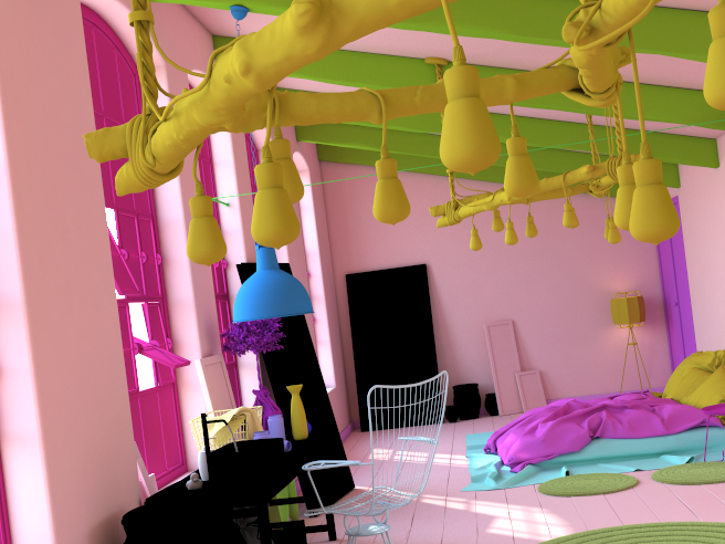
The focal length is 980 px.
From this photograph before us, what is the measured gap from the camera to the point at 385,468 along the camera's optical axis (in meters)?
10.2

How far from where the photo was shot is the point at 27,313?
421 cm

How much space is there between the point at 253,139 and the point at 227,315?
8.81 feet

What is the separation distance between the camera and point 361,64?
8.21m

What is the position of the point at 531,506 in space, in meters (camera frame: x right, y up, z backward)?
(1.31, -1.82, -7.52)

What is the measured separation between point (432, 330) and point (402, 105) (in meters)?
11.0

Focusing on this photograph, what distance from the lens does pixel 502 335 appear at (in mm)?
13553

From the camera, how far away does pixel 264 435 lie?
19.7ft

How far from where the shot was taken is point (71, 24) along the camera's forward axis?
5161 mm

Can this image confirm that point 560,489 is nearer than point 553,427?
Yes

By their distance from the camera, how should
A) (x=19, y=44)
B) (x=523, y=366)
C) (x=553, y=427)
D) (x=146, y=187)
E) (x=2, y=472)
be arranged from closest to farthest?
(x=146, y=187) < (x=2, y=472) < (x=19, y=44) < (x=553, y=427) < (x=523, y=366)

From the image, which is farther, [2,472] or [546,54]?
[546,54]

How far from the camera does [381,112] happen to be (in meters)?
2.66

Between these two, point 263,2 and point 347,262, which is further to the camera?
point 347,262

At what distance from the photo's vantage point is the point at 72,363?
459 centimetres

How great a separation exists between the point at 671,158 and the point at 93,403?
6.97 m

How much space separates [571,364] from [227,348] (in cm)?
758

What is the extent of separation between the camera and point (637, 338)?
13.5 meters

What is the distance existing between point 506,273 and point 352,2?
12123 mm

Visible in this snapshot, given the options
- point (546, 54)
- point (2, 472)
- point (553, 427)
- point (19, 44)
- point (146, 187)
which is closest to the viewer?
point (146, 187)

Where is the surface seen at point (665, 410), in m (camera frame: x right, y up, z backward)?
(2.87, -1.31, -9.24)

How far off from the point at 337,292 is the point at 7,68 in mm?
9746

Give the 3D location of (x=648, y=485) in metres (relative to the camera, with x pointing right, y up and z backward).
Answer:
(2.28, -1.71, -7.77)
